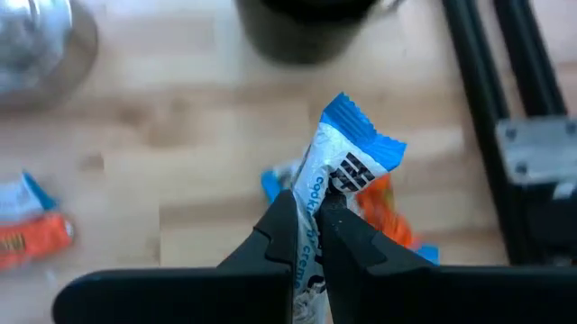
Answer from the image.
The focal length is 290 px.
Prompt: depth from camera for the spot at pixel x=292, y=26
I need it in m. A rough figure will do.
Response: Roughly 0.19 m.

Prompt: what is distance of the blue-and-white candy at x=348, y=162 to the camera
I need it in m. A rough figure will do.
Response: 0.10 m or so.

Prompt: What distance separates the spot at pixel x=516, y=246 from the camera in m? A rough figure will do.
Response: About 0.24 m.

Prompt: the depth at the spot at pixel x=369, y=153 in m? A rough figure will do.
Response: Roughly 0.10 m from the viewpoint.

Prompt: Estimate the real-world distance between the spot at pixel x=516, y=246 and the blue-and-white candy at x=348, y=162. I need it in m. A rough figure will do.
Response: Around 0.23 m, point to point.

